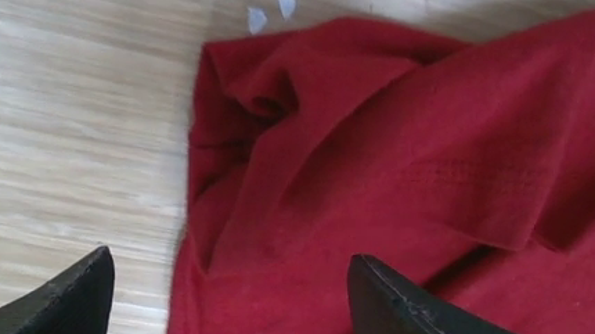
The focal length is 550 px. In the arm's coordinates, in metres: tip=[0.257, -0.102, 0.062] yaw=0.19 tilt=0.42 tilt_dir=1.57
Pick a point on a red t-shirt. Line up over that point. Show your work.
Red t-shirt: at (511, 169)
Going straight down, the gripper lands at: (229, 230)
Error right in the picture ≈ 0.091 m
Error up in the picture ≈ 0.014 m
Picture right, in the arm's axes = (cos(yaw), sin(yaw)) = (cos(0.19), sin(0.19)) = (0.982, 0.189)
Picture up, in the arm's axes = (-sin(yaw), cos(yaw)) = (-0.189, 0.982)
Move = error right × picture right + error up × picture up = 0.091 × (0.982, 0.189) + 0.014 × (-0.189, 0.982) = (0.087, 0.031) m
Goal = tip + move = (0.257, -0.102) + (0.087, 0.031) = (0.344, -0.071) m
Distance to move = √(0.087² + 0.031²) = 0.092 m
Already lined up (within 0.02 m)? 0.092 ≥ 0.02, so no
